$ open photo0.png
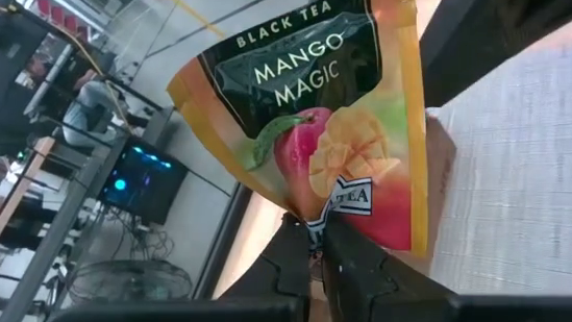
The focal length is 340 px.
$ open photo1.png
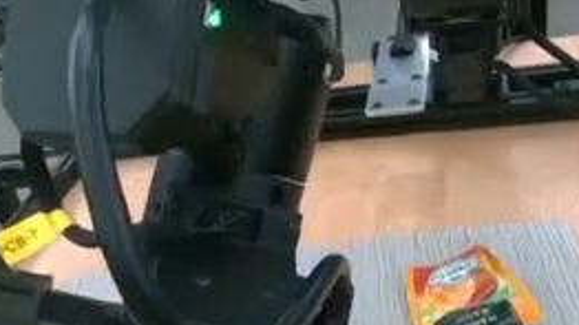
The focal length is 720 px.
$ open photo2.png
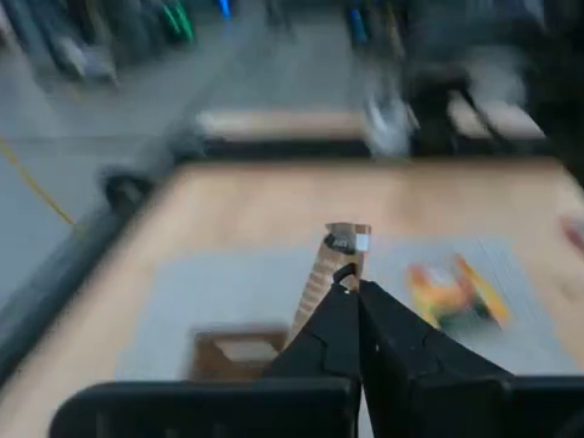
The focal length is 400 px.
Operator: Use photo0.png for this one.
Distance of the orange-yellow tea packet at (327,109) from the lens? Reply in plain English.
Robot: It's roughly 9.4 cm from the lens.
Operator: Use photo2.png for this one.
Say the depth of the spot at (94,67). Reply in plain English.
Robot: It's 388.4 cm away.
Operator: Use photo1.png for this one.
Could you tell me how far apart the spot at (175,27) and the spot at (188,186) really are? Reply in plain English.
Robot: Approximately 8.1 cm.
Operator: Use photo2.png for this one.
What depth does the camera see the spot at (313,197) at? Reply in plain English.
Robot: I'd estimate 48.7 cm.
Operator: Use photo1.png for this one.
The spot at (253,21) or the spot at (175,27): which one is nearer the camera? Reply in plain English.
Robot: Going with the spot at (175,27).
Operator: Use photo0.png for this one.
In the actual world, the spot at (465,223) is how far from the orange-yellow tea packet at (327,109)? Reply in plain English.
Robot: It comes to 22.3 cm.
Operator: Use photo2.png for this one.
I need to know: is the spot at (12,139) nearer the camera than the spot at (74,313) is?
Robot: no
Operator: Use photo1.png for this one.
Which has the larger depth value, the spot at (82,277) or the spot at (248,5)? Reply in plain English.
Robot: It would be the spot at (82,277).
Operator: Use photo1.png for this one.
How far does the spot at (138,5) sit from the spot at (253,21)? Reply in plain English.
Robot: Straight line: 5.1 cm.
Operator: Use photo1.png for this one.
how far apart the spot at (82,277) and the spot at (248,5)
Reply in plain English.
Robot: About 37.9 cm.
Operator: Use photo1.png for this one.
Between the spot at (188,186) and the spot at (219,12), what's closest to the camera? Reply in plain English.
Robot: Going with the spot at (219,12).
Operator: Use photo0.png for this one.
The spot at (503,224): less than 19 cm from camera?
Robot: no
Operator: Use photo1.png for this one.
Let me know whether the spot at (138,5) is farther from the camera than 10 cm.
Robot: yes
